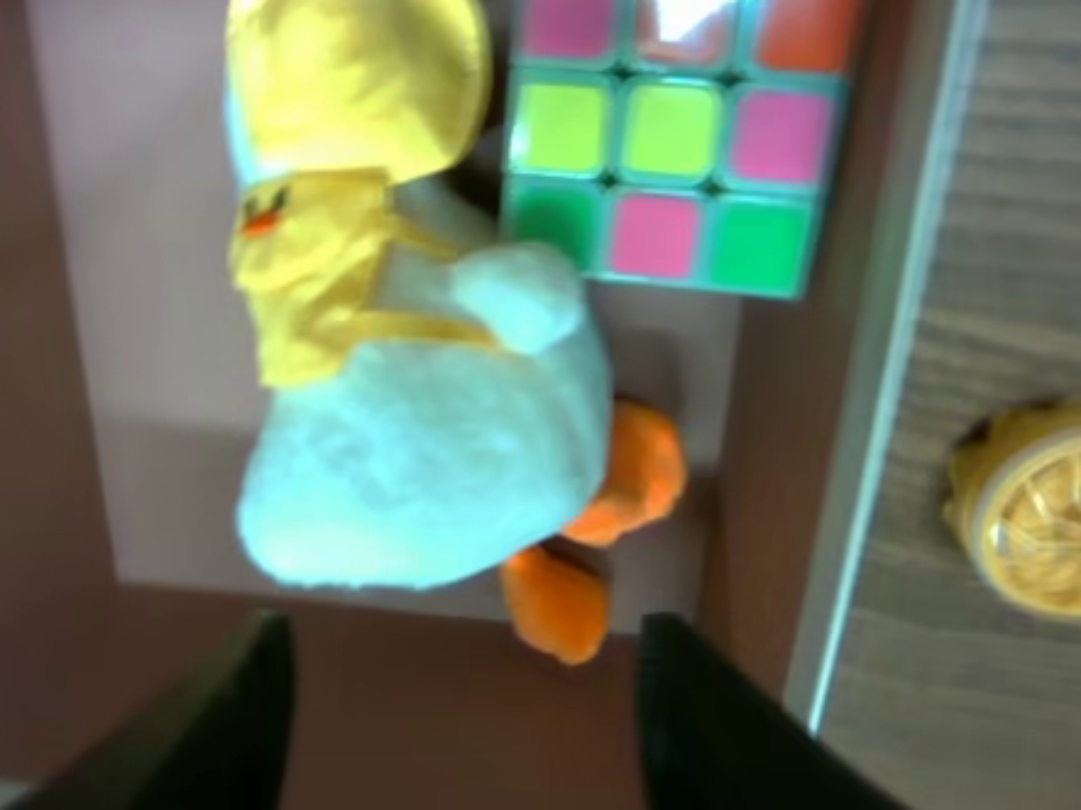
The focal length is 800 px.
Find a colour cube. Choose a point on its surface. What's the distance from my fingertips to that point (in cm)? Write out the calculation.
Where the fingertips would meet: pixel (448, 658), depth ≈ 9.5 cm
Colour cube: pixel (676, 118), depth ≈ 14.0 cm
Forward = object depth − fingertip depth = 14.0 − 9.5 = 4.5 cm
Right of the fingertips ≈ 4.0 cm
Down from the fingertips ≈ -7.9 cm
Straight-line distance = √(forward² + right² + down²) = √(4.5² + 4.0² + (-7.9)²) = 9.9 cm
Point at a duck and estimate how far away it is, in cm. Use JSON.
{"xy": [429, 461], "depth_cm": 14.8}
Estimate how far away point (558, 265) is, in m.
0.149
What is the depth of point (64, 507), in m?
0.236
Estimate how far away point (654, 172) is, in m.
0.143
